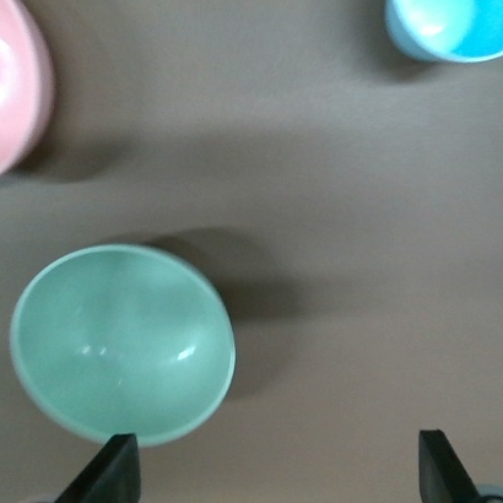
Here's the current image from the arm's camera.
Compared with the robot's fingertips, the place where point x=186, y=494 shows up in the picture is lower.
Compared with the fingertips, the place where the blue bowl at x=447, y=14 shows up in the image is higher.
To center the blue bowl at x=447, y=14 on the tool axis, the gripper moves 4 in right and 8 in up.
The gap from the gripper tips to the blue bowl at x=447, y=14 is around 10 in.
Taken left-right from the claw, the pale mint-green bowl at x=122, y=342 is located 5 in left.
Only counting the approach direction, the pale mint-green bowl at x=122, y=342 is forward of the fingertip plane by 7 in.
